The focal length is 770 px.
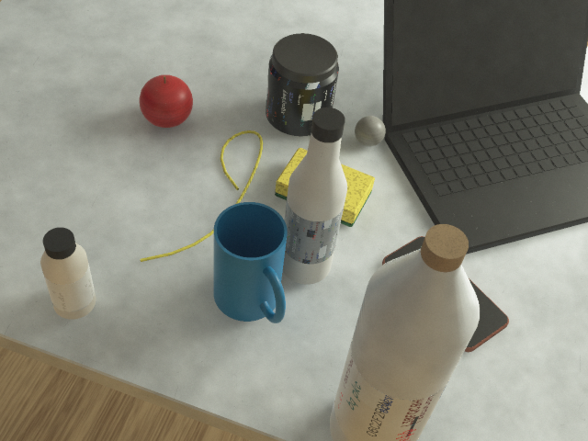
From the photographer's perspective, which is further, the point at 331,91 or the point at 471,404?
the point at 331,91

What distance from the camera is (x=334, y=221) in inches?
31.48

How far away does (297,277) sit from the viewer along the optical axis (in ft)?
2.853

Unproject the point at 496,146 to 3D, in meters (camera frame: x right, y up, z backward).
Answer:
(0.266, 0.097, -1.023)

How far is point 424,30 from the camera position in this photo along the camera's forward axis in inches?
38.07

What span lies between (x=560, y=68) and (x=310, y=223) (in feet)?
1.628

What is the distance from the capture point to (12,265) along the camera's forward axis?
85.9 cm

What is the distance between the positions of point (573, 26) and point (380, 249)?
42.1 cm

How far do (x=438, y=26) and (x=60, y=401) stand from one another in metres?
0.986

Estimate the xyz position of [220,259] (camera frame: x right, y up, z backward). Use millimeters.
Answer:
(-73, -39, -771)

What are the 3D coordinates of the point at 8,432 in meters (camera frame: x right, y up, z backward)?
(-0.526, -0.390, -1.413)

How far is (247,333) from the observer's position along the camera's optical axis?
830 mm

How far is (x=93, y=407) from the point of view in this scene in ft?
4.778

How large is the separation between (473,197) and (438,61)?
0.602 ft

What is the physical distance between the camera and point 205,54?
3.635ft

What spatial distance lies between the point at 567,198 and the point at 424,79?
23.4 cm

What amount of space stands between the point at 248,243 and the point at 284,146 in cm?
20.5

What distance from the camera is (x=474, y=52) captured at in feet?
3.310

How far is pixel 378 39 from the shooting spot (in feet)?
3.808

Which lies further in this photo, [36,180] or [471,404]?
[36,180]
